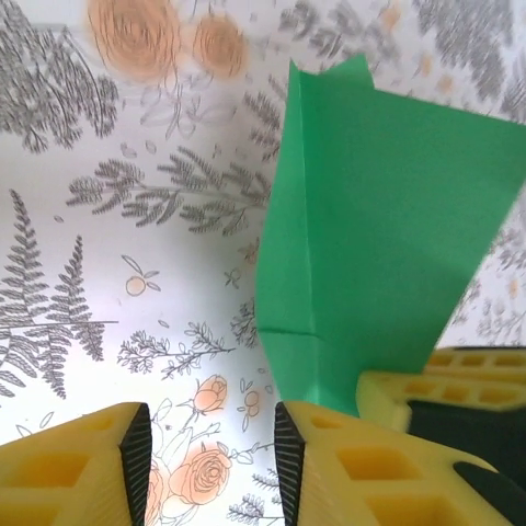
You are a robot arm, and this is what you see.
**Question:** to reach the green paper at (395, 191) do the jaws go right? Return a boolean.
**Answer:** true

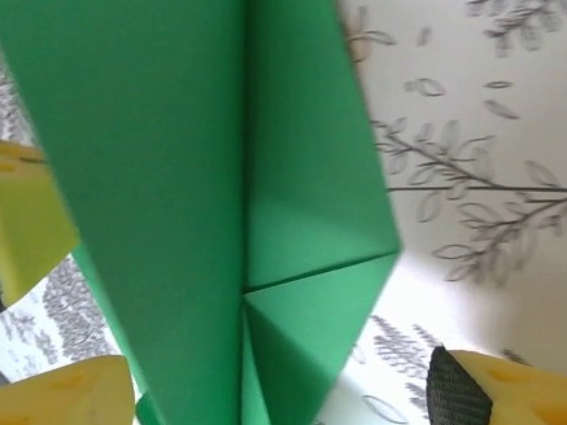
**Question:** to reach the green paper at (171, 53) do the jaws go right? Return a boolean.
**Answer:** false

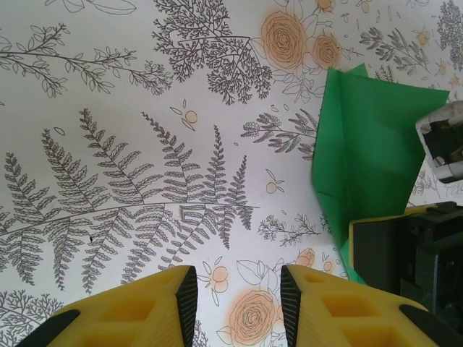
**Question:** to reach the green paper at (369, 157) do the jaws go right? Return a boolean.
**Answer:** true

